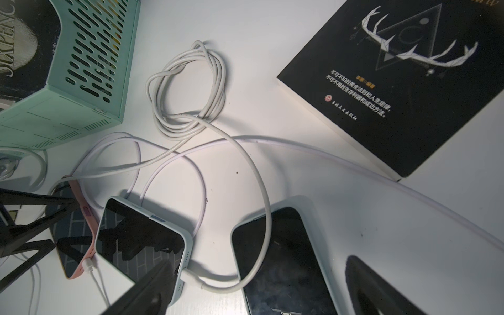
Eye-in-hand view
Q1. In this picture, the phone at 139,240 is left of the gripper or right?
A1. It's left for the phone at 139,240.

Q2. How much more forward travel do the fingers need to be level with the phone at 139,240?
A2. Around 84 mm forward.

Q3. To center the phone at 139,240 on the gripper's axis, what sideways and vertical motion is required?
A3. It's 137 mm left and 80 mm down in the gripper's frame.

